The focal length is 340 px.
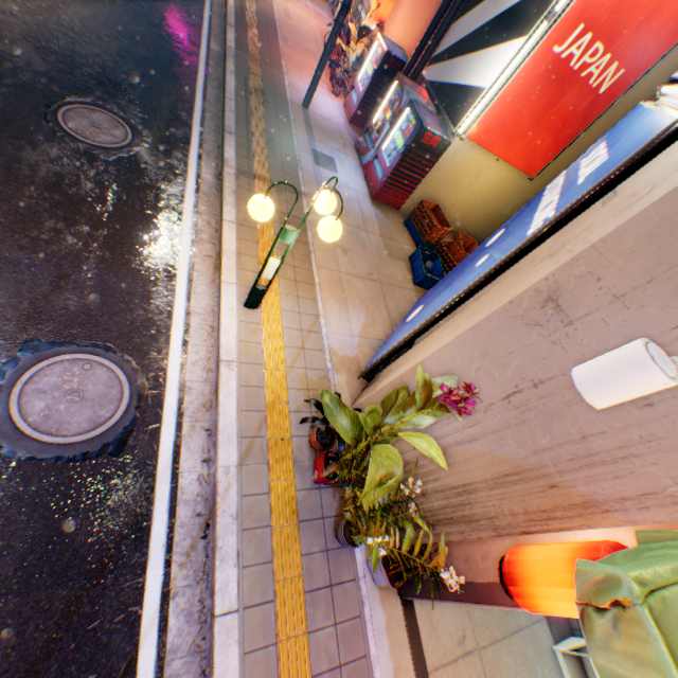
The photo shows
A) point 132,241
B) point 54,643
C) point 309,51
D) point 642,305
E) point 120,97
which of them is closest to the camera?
point 642,305

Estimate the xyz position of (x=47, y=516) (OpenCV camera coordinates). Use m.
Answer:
(-2.76, 1.68, 3.20)

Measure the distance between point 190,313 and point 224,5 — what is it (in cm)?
1206

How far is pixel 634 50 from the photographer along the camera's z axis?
21.5 feet

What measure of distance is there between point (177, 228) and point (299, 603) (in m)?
5.56

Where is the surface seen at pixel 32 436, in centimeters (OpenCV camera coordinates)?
(-311, 99, 343)

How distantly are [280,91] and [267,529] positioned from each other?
1065 cm

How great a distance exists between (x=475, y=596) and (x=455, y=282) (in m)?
3.72

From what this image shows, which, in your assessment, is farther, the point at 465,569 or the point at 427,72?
the point at 427,72

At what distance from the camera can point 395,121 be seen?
8344 millimetres

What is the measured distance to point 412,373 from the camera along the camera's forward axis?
13.3ft

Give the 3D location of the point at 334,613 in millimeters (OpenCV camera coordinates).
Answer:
(-53, 3049, 3760)

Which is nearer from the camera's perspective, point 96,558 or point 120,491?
point 96,558

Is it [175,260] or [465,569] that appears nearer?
[465,569]

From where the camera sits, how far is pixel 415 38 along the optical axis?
9484 mm

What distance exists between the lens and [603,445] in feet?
7.61

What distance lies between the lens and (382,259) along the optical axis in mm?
7750

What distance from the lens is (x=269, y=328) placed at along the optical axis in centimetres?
523

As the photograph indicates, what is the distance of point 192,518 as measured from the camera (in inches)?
147

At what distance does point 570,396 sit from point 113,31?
36.1ft

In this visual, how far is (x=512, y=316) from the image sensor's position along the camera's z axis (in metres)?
3.02

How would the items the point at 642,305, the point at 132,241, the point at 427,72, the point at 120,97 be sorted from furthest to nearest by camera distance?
1. the point at 427,72
2. the point at 120,97
3. the point at 132,241
4. the point at 642,305

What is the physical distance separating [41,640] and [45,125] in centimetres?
678
